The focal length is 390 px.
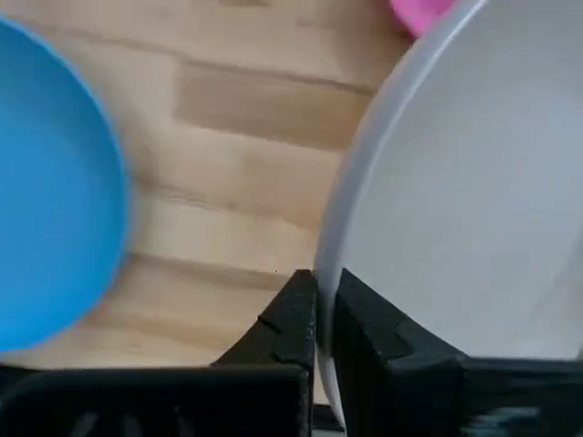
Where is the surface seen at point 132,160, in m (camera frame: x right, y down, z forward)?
(-0.102, -0.037, 0.250)

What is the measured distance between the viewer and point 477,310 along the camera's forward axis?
165 mm

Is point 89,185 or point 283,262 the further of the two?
point 283,262

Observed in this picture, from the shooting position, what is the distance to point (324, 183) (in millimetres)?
264

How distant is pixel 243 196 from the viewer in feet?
0.856

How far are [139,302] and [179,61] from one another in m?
0.162

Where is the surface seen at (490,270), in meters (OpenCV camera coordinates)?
(0.082, 0.021, 0.162)

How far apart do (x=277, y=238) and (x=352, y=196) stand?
0.174 metres

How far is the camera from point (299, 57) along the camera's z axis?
24.6 centimetres

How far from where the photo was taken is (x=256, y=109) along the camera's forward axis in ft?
0.822

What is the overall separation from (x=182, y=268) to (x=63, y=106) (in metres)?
0.124

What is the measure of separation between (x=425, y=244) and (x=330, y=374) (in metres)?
0.064

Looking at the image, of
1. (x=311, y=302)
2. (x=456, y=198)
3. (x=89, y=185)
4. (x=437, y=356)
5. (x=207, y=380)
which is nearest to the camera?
(x=207, y=380)

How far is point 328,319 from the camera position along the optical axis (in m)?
0.091

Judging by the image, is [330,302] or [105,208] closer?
[330,302]

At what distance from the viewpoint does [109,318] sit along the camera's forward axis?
0.884ft

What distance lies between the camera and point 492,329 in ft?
0.568

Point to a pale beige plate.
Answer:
(496, 208)
